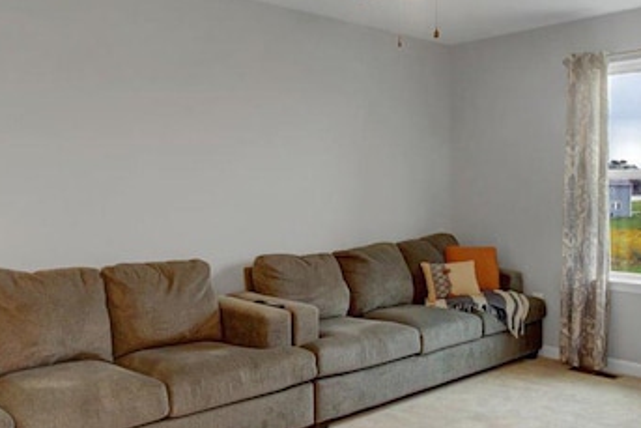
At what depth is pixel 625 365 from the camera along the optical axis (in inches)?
188

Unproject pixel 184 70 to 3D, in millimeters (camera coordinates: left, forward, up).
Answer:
(849, 4045, 896)

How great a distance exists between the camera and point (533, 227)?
5.28 meters

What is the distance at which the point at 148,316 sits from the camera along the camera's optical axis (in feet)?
11.6

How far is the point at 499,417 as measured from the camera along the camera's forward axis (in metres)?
3.84

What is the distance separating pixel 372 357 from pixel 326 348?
1.14 ft

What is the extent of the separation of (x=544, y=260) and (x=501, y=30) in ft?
6.12

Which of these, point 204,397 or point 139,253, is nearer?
point 204,397

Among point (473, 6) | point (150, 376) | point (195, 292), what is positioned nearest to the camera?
point (150, 376)

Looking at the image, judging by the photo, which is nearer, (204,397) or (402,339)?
(204,397)

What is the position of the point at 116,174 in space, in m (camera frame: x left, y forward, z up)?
(1.18, 3.78, 0.23)

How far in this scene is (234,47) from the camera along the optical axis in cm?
429

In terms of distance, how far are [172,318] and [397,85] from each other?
282 centimetres

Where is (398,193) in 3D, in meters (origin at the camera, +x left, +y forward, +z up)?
(-0.65, 5.46, 0.17)

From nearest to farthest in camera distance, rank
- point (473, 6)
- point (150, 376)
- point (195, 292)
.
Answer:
point (150, 376)
point (195, 292)
point (473, 6)

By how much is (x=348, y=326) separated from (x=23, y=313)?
6.10ft

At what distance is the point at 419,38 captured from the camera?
18.3ft

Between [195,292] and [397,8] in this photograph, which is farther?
[397,8]

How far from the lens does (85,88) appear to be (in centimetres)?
362

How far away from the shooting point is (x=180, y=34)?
402 cm

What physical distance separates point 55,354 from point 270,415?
109 cm

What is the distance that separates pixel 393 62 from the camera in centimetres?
538

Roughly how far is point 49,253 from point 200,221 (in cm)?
95
